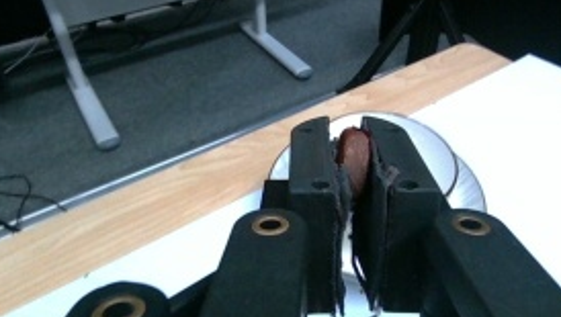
farther from lens, the spot at pixel (x=490, y=178) or the saucer at (x=453, y=176): The spot at pixel (x=490, y=178)
farther from lens, the brown spoon at (x=355, y=164) or the tabletop at (x=123, y=223): The tabletop
farther from lens, the spot at pixel (x=430, y=256) or the spot at pixel (x=39, y=56): The spot at pixel (x=39, y=56)
farther from lens, the spot at pixel (x=58, y=264) or the spot at pixel (x=64, y=148): The spot at pixel (x=64, y=148)
farther from lens, the spot at pixel (x=119, y=105) or the spot at pixel (x=121, y=31): The spot at pixel (x=121, y=31)
